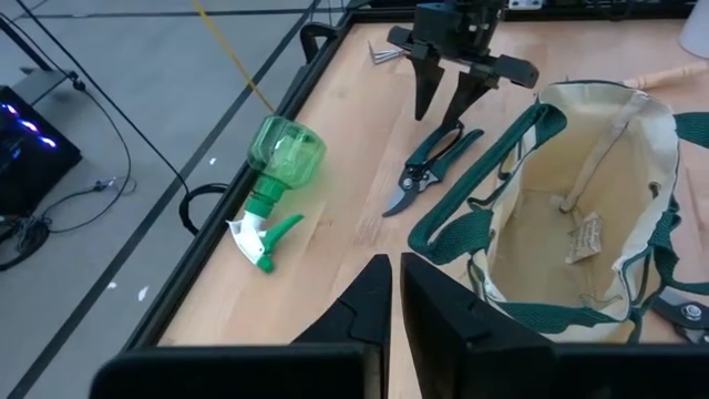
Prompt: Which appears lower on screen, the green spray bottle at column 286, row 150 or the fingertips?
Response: The fingertips

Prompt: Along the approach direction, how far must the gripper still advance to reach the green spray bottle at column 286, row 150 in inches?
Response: 12

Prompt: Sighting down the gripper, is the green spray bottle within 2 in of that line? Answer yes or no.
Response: No

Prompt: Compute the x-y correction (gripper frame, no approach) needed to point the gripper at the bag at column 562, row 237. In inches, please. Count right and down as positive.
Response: +8, +4

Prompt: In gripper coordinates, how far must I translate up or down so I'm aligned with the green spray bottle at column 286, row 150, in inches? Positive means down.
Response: +1

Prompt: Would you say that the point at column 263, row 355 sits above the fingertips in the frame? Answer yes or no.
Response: No

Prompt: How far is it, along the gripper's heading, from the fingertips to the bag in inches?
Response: 9

